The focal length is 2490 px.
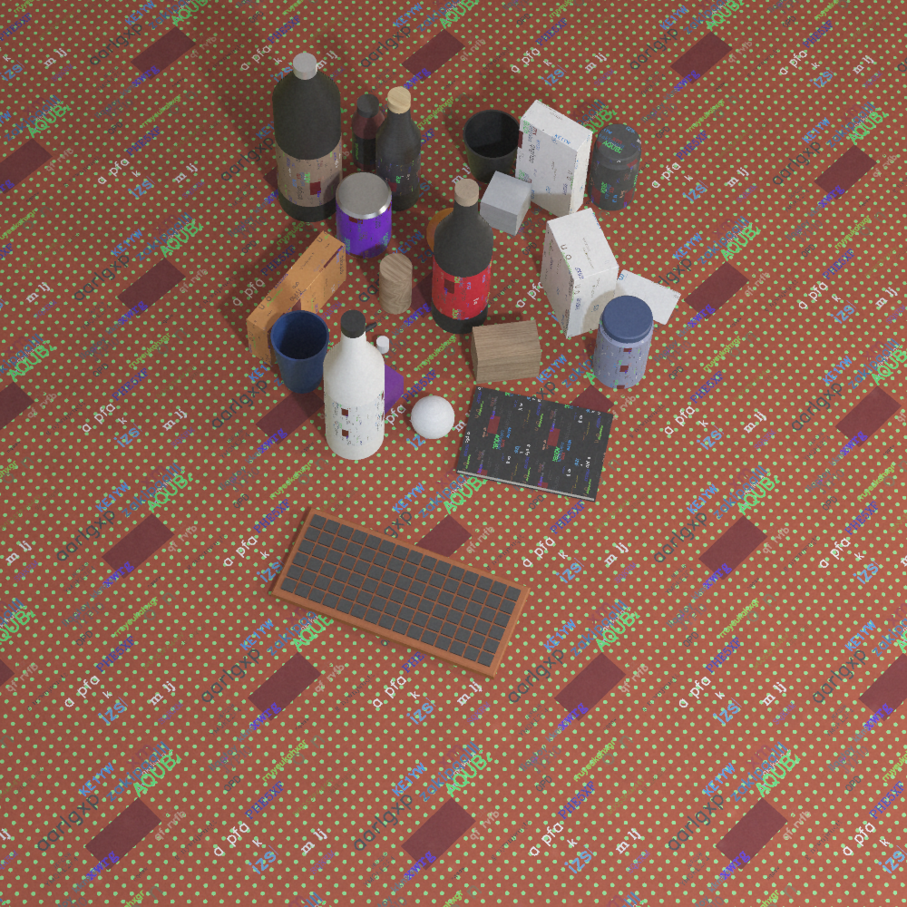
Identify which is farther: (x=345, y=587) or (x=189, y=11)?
(x=189, y=11)

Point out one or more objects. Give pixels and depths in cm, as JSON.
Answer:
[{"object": "book", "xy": [535, 443], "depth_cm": 324.2}, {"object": "bottle", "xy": [307, 141], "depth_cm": 321.6}]

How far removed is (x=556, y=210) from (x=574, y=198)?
0.04 meters

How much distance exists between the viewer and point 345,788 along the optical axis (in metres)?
3.04

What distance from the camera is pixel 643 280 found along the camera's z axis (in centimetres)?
336.8

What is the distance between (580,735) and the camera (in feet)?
10.10

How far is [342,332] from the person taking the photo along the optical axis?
2.99 metres

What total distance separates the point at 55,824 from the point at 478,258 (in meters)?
0.88

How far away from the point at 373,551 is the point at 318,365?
25.3 cm

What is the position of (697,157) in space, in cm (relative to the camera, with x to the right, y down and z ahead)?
(33.9, -41.1, 345.9)

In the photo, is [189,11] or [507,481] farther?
[189,11]

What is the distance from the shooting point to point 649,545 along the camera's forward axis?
319.5 centimetres

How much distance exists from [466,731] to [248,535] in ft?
1.25

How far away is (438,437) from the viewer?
3.23 meters

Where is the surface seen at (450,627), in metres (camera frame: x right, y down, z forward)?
(-0.004, 0.217, 3.119)

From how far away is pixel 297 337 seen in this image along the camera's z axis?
3254 mm

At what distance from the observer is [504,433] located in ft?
10.66
